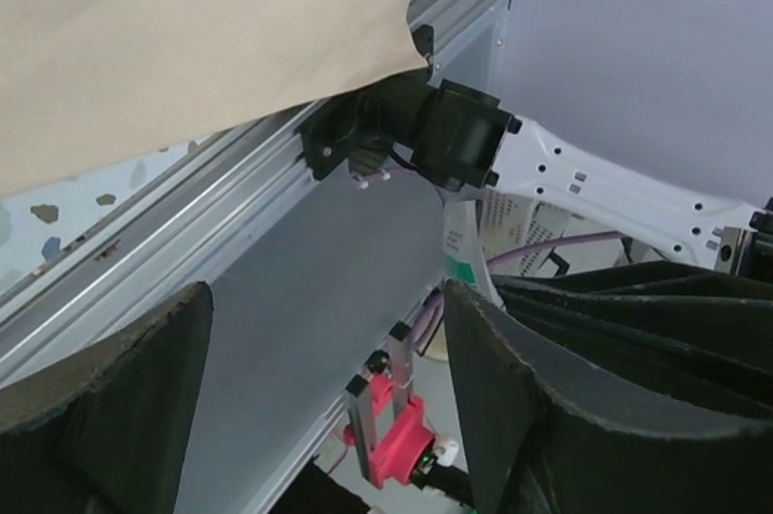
- The wrap sheet at (76, 19) — how far ahead of the fingertips along the approach axis? Use a full sentence.
- The forward distance from the fingertips along the gripper's axis to the wrap sheet at (76, 19) is 18.3 centimeters.
- Camera view: the wrap sheet at (76, 19) left or right of the gripper? Use a full sentence.
- The lateral correction needed for the wrap sheet at (76, 19) is to the left.
